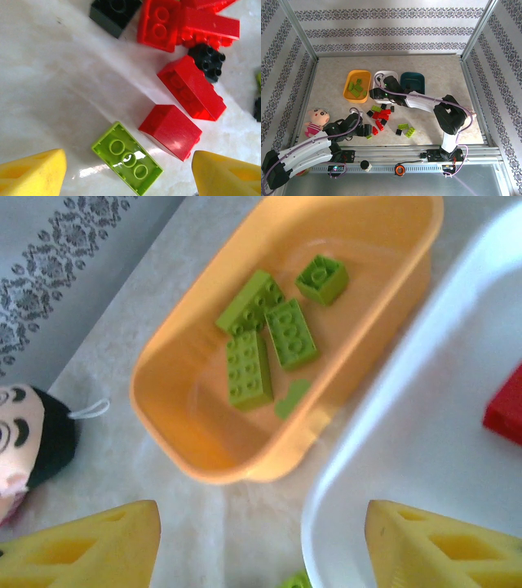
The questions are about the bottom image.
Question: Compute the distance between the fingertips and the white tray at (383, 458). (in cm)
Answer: Around 12.5 cm

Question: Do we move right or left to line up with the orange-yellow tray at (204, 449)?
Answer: Left

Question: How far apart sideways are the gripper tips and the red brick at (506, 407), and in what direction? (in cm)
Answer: Right by 12.2 cm

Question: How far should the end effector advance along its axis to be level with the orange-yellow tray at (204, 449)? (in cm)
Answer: Around 13.6 cm

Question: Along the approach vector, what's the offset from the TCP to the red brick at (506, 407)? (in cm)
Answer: Around 7.1 cm

